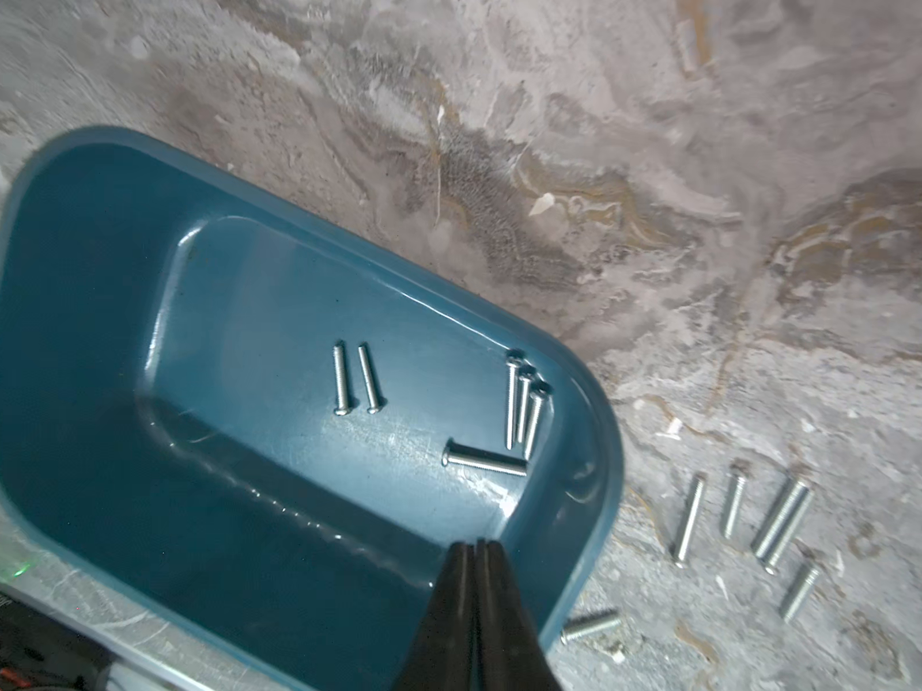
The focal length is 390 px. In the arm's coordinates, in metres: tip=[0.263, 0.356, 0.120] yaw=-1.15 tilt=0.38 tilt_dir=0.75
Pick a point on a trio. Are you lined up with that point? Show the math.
Trio: pixel (522, 406)
Where the gripper would land: (509, 427)
Offset right in the image ~ 0.007 m
Offset up in the image ~ 0.010 m
Image right, in the arm's axes = (cos(yaw), sin(yaw)) = (cos(-1.15), sin(-1.15)) = (0.408, -0.913)
Image up, in the arm's axes = (-sin(yaw), cos(yaw)) = (0.913, 0.408)
Move = offset right * image right + offset up * image up = 0.007 * (0.408, -0.913) + 0.010 * (0.913, 0.408) = (0.012, -0.002) m
New position = tip + move = (0.263, 0.356) + (0.012, -0.002) = (0.275, 0.354) m
Distance to move = sqrt(0.012**2 + (-0.002)**2) = 0.012 m
Lined up (within 0.02 m)? 0.012 < 0.02, so yes
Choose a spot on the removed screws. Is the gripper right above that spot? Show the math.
Removed screws: pixel (779, 526)
Where the gripper would land: (509, 427)
Offset right in the image ~ 0.130 m
Offset up in the image ~ -0.040 m
Image right, in the arm's axes = (cos(yaw), sin(yaw)) = (cos(-1.15), sin(-1.15)) = (0.408, -0.913)
Image up, in the arm's axes = (-sin(yaw), cos(yaw)) = (0.913, 0.408)
Move = offset right * image right + offset up * image up = 0.130 * (0.408, -0.913) + (-0.040) * (0.913, 0.408) = (0.017, -0.135) m
New position = tip + move = (0.263, 0.356) + (0.017, -0.135) = (0.280, 0.221) m
Distance to move = sqrt(0.017**2 + (-0.135)**2) = 0.136 m
Lined up (within 0.02 m)? 0.136 >= 0.02, so no
